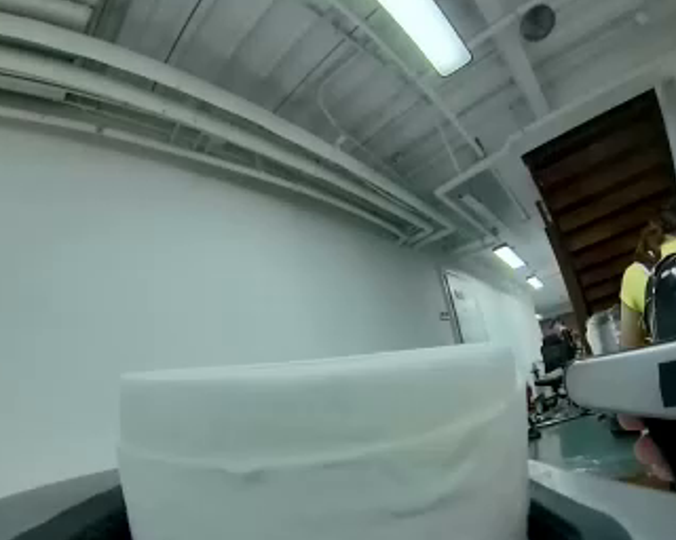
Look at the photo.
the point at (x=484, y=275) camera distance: 5.00 m
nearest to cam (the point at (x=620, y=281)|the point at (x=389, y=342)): the point at (x=389, y=342)
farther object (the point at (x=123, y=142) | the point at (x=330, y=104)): the point at (x=330, y=104)
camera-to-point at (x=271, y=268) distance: 1.87 m
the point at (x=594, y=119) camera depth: 2.17 m
